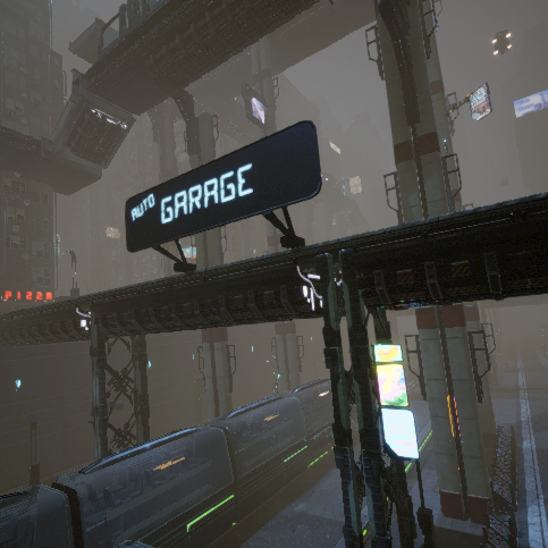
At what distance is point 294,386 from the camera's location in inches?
1366

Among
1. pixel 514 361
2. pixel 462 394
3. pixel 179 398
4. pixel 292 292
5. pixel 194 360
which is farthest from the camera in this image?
pixel 514 361

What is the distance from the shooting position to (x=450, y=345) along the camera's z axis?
1825 cm

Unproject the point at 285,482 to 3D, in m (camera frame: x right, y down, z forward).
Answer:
(0.67, 13.27, 22.60)

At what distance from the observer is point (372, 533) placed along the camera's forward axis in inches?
406

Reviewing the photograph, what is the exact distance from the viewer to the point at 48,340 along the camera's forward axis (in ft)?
69.9

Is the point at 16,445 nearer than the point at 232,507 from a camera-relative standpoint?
No

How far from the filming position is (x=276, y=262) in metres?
12.9

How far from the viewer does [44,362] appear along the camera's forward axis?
27646 mm

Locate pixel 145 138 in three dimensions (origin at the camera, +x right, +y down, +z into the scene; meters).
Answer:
(-28.04, -29.20, 78.70)

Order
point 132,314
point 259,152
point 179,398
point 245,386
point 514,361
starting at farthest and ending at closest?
point 514,361
point 245,386
point 179,398
point 132,314
point 259,152

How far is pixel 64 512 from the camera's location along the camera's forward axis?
466 inches

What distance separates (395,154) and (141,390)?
63.6 ft

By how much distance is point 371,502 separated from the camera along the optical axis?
1041 cm

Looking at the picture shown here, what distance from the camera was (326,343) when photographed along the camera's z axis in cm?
1150

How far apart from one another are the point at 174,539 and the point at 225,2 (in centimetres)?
2777

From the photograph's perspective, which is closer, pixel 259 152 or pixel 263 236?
pixel 259 152

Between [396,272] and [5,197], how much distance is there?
134 feet

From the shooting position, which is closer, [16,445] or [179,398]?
[16,445]

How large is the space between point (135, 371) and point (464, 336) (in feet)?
57.9

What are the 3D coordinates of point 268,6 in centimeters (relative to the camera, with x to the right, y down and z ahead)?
(-39, -1520, 2127)

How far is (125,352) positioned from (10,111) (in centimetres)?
2842

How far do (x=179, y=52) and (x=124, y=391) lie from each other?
21.5 meters
